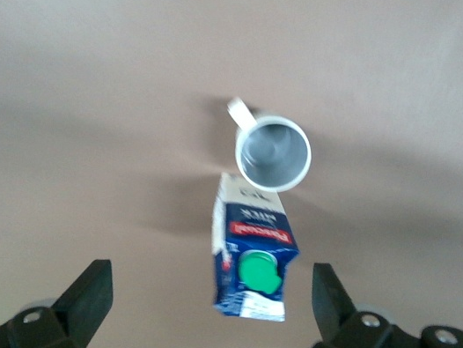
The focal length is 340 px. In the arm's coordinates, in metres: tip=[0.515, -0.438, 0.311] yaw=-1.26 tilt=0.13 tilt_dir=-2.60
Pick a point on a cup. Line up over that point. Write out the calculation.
Cup: pixel (273, 153)
Spot straight below the gripper: (219, 149)
Gap right in the picture ≈ 0.074 m
Gap up in the picture ≈ -0.008 m
Picture right, in the arm's axes = (cos(yaw), sin(yaw)) = (cos(-1.26), sin(-1.26)) = (0.306, -0.952)
Picture up, in the arm's axes = (-sin(yaw), cos(yaw)) = (0.952, 0.306)
Move = gap right × picture right + gap up × picture up = 0.074 × (0.306, -0.952) + (-0.008) × (0.952, 0.306) = (0.015, -0.073) m
Goal = tip + move = (0.515, -0.438) + (0.015, -0.073) = (0.530, -0.511) m
Length of the move = √(0.015² + (-0.073)²) = 0.075 m
Lined up already (within 0.02 m)? 0.075 ≥ 0.02, so no
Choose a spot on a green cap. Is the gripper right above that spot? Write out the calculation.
Green cap: pixel (258, 265)
Spot straight below the gripper: (219, 149)
Gap right in the picture ≈ 0.034 m
Gap up in the picture ≈ -0.065 m
Picture right, in the arm's axes = (cos(yaw), sin(yaw)) = (cos(-1.26), sin(-1.26)) = (0.306, -0.952)
Picture up, in the arm's axes = (-sin(yaw), cos(yaw)) = (0.952, 0.306)
Move = gap right × picture right + gap up × picture up = 0.034 × (0.306, -0.952) + (-0.065) × (0.952, 0.306) = (-0.051, -0.052) m
Goal = tip + move = (0.515, -0.438) + (-0.051, -0.052) = (0.464, -0.490) m
Length of the move = √((-0.051)² + (-0.052)²) = 0.073 m
Lined up (within 0.02 m)? 0.073 ≥ 0.02, so no
